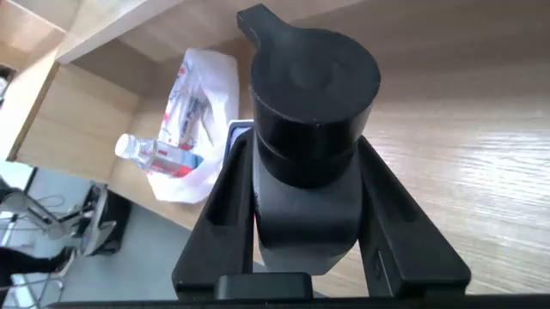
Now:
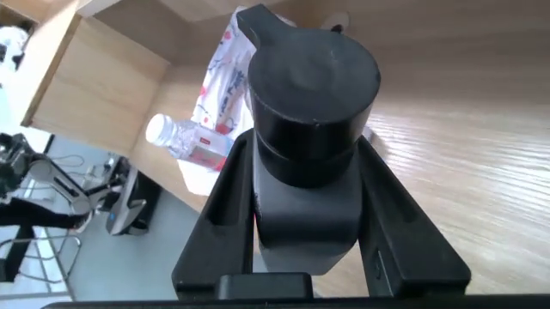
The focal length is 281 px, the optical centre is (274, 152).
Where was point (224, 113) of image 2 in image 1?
[186, 134]
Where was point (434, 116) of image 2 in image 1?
hidden
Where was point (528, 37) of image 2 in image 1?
[380, 59]
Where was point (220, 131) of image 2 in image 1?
[183, 148]
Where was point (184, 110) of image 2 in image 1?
[154, 136]
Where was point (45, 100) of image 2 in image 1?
[29, 137]
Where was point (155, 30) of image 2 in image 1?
[126, 70]
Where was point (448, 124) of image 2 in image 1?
hidden
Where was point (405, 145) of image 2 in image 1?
hidden
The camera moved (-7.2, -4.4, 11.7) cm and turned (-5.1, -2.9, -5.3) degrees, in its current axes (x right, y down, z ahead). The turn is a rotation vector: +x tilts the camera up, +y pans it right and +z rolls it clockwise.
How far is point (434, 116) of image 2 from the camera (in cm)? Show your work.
Match in image 1: hidden, so can't triangulate
Depth by eye ≈ 33.6 cm
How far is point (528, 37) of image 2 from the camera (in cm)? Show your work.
Match in image 1: (380, 59)
Lens distortion: small
Corrected for the turn = (380, 59) rotated by (5.1, 2.9, 5.3) degrees = (410, 40)
Disparity in x = 410 − 528 = -118 px
Pixels from centre = 410 − 274 = 136 px
Depth = (focal length × move right − pixels from centre × move ahead) ÷ disparity = (281 × (-7.2) − 136 × 11.7) ÷ (-118) = (-2023.2 − 1591.2) ÷ (-118) = -3614.4 ÷ (-118) = 30.6 cm
